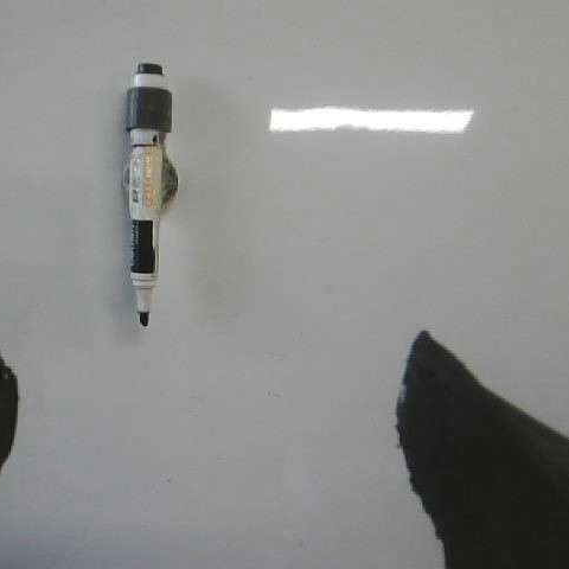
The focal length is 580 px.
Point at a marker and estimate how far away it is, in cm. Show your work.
Pixel: (146, 202)
Edges: (151, 63), (151, 304)
Apparent size = 304 - 63 = 241 px
Real size: about 12.7 cm
Distance from the camera = focal length * real size / apparent size = 580 * 12.7 / 241 = 30.6 cm
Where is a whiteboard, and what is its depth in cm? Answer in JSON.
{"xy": [325, 274], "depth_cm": 33.2}
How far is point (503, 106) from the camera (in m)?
0.311
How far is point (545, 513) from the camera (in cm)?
6.8
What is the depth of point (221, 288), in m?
0.336
